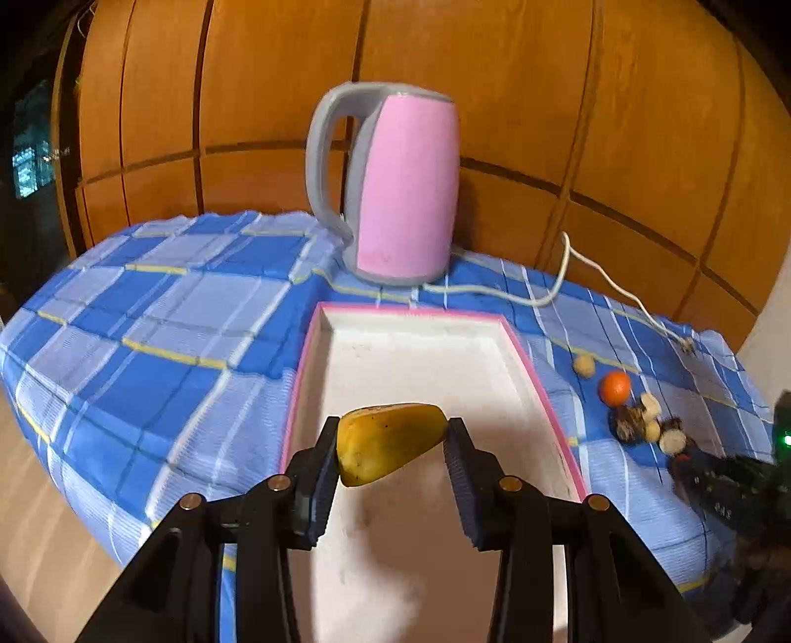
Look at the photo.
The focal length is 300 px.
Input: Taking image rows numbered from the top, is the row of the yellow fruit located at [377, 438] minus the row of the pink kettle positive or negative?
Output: positive
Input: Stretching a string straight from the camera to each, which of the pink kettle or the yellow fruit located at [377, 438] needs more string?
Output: the pink kettle
